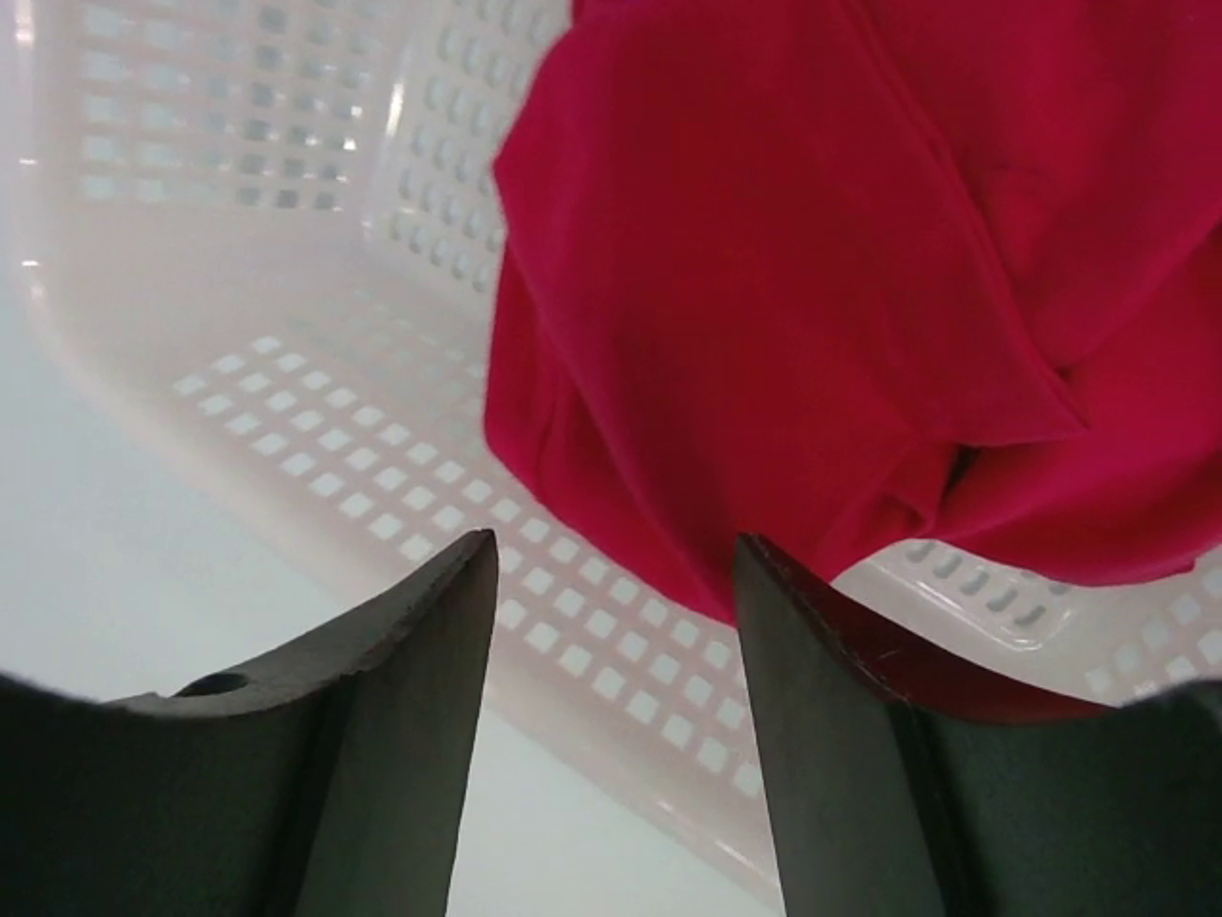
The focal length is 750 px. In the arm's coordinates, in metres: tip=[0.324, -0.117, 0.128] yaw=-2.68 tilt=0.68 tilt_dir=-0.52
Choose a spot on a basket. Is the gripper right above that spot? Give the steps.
Basket: at (302, 297)
Spot straight below the gripper: (652, 511)
Gap right in the picture: about -0.140 m
Gap up in the picture: about 0.037 m
Picture right, in the arm's axes = (cos(yaw), sin(yaw)) = (cos(-2.68), sin(-2.68)) = (-0.895, -0.445)
Picture up, in the arm's axes = (-sin(yaw), cos(yaw)) = (0.445, -0.895)
Move = gap right * picture right + gap up * picture up = -0.140 * (-0.895, -0.445) + 0.037 * (0.445, -0.895) = (0.142, 0.029) m
Target = tip + move = (0.324, -0.117) + (0.142, 0.029) = (0.466, -0.088) m
Length of the move = sqrt(0.142^2 + 0.029^2) = 0.145 m
Lined up (within 0.02 m)? 0.145 >= 0.02, so no
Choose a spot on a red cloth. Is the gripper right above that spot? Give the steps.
Red cloth: at (837, 243)
Spot straight below the gripper: (652, 511)
Gap right in the picture: about 0.033 m
Gap up in the picture: about 0.058 m
Picture right, in the arm's axes = (cos(yaw), sin(yaw)) = (cos(-2.68), sin(-2.68)) = (-0.895, -0.445)
Picture up, in the arm's axes = (-sin(yaw), cos(yaw)) = (0.445, -0.895)
Move = gap right * picture right + gap up * picture up = 0.033 * (-0.895, -0.445) + 0.058 * (0.445, -0.895) = (-0.004, -0.067) m
Target = tip + move = (0.324, -0.117) + (-0.004, -0.067) = (0.320, -0.184) m
Length of the move = sqrt((-0.004)^2 + (-0.067)^2) = 0.067 m
Lined up (within 0.02 m)? 0.067 >= 0.02, so no
